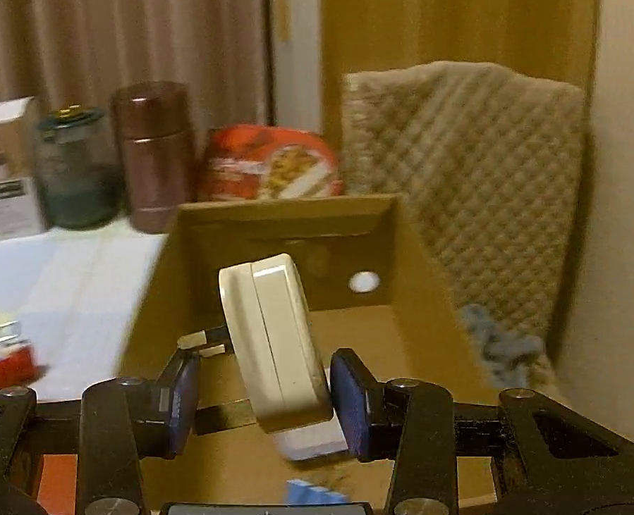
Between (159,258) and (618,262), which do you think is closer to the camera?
(159,258)

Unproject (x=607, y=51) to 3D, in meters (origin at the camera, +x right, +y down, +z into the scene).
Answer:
(0.516, -0.349, 0.772)

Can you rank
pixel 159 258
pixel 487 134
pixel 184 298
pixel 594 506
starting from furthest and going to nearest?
pixel 487 134
pixel 184 298
pixel 159 258
pixel 594 506

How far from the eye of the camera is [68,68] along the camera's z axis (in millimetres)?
1427

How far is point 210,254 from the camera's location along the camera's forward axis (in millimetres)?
513

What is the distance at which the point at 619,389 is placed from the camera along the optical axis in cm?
83.4

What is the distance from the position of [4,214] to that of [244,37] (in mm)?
1046

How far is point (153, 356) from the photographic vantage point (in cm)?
36.8

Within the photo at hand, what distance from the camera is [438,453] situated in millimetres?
74

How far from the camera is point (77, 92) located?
4.860 feet

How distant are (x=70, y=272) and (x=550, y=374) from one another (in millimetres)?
830

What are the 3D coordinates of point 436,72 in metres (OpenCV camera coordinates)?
(0.182, -0.273, 0.744)

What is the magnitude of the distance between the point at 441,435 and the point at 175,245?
0.413 m

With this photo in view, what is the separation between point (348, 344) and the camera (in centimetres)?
50.9

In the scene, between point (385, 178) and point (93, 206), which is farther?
point (385, 178)

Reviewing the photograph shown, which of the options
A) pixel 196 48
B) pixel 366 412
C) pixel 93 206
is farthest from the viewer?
pixel 196 48

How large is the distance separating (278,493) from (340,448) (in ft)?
0.187

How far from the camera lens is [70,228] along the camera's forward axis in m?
0.712

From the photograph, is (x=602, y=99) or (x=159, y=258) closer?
(x=159, y=258)

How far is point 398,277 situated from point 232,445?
0.756 feet

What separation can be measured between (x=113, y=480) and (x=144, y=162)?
2.131 ft

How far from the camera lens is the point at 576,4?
75.6 centimetres

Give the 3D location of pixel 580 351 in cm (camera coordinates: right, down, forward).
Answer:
(53.2, 19.1, 96.1)
